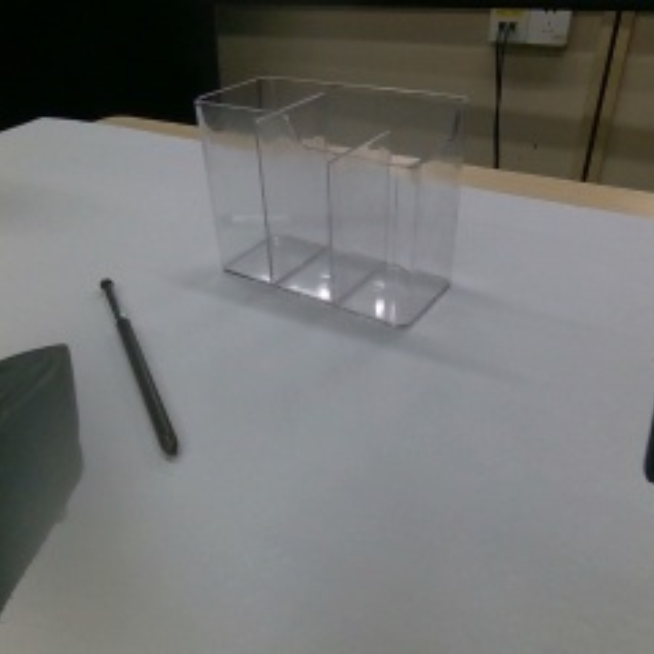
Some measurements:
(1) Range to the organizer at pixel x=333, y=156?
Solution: 26.7cm
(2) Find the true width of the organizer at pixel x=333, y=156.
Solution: 13.2cm
